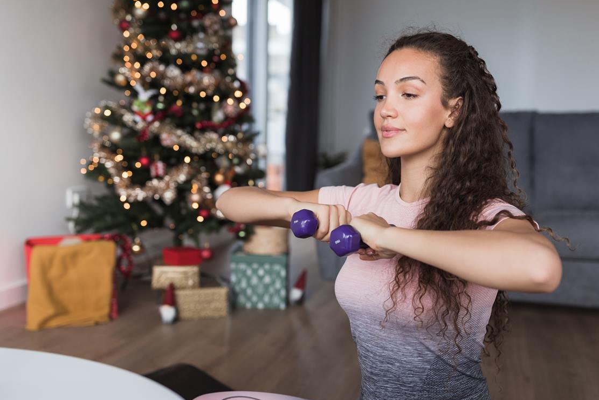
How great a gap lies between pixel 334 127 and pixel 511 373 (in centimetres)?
464

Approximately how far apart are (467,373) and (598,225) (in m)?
2.14

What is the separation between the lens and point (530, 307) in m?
3.11

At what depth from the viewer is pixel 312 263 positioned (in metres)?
4.07

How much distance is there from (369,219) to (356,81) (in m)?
5.75

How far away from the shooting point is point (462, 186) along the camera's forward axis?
1110 mm

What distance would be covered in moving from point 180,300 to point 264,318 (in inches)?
15.8

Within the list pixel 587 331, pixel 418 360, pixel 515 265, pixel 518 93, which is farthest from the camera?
pixel 518 93

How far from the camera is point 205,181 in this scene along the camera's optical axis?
3138mm

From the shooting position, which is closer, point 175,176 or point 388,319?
point 388,319

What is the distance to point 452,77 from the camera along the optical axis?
44.2 inches

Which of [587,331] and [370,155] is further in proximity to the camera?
[370,155]

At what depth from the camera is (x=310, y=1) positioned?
575cm

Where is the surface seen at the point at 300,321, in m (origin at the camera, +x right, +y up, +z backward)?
(0.00, -0.57, -2.84)

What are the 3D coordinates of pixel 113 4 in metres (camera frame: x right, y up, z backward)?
(-0.94, 0.99, -3.12)

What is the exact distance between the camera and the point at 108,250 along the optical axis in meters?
2.78

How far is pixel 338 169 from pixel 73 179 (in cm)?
145

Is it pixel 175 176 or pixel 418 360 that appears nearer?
pixel 418 360

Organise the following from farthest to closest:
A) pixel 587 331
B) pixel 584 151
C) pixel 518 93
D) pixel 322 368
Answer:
pixel 518 93 → pixel 584 151 → pixel 587 331 → pixel 322 368

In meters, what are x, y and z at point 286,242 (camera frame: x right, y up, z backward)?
(-0.07, -0.21, -3.11)

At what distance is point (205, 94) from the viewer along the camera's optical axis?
3123 millimetres

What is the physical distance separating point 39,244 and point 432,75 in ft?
7.61

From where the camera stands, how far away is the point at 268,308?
304 centimetres
